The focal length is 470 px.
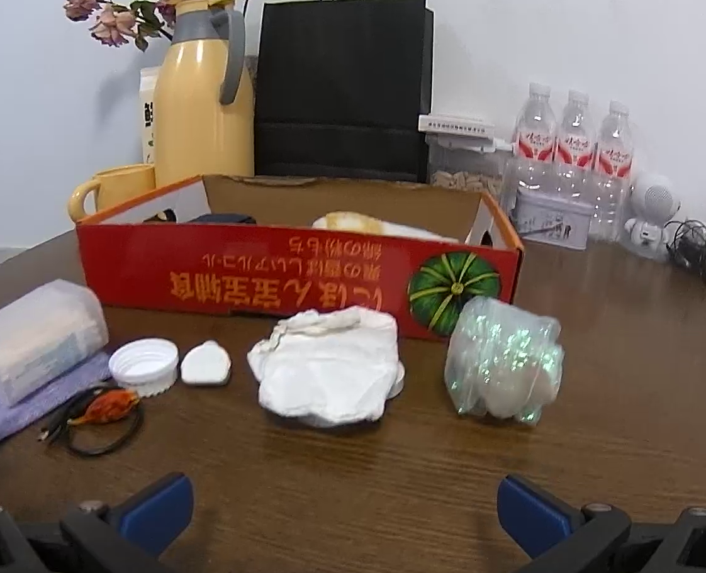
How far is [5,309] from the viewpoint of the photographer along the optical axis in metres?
0.245

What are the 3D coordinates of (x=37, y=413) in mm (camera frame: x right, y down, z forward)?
(-176, 63, 210)

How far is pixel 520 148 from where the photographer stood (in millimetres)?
646

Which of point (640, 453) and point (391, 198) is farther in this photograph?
point (391, 198)

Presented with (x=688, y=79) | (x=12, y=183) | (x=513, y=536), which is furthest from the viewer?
(x=12, y=183)

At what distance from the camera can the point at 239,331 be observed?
0.310m

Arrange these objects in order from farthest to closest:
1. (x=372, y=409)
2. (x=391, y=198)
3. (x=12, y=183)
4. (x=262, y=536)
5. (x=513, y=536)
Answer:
(x=12, y=183) → (x=391, y=198) → (x=372, y=409) → (x=262, y=536) → (x=513, y=536)

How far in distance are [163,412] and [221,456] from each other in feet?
0.160

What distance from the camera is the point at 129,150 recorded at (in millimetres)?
883

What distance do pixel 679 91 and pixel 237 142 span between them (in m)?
0.683

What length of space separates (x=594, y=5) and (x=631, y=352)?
0.587 metres

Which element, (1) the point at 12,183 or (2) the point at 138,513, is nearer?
(2) the point at 138,513

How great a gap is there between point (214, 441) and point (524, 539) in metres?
0.153

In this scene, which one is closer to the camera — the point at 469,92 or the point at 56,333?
the point at 56,333

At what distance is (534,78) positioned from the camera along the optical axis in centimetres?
64.7

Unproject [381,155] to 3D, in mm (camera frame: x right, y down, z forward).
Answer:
(40, -187, 647)

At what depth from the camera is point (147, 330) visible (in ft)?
1.018

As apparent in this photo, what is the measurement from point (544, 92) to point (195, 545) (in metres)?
0.713

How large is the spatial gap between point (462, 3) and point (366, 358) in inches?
25.64

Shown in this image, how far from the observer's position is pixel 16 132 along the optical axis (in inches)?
37.34

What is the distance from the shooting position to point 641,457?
206mm

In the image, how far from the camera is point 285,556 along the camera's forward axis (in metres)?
0.149

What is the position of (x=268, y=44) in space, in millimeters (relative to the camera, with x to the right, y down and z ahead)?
(-124, -375, 641)
